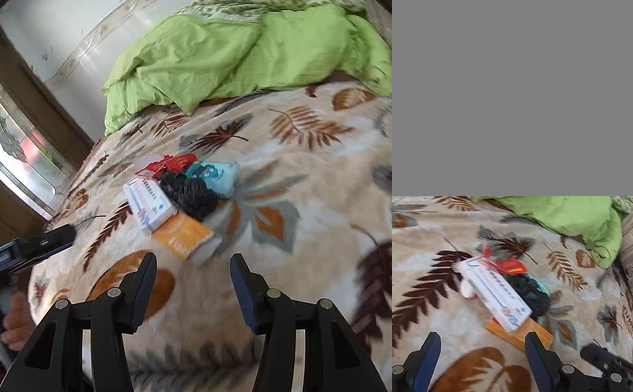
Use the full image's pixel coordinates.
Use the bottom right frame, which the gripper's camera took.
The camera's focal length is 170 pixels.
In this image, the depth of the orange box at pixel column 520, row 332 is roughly 23.0 cm.
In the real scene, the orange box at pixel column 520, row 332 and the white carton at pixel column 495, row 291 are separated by 6.5 cm, point to point.
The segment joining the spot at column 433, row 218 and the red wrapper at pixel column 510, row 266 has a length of 18.7 cm.
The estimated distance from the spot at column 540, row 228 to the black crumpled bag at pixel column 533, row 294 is 35.6 cm.
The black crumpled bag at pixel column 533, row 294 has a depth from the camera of 24.7 cm.
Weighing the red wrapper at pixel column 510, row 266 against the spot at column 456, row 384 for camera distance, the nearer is the spot at column 456, row 384.
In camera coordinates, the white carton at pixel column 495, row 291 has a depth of 22.2 cm.
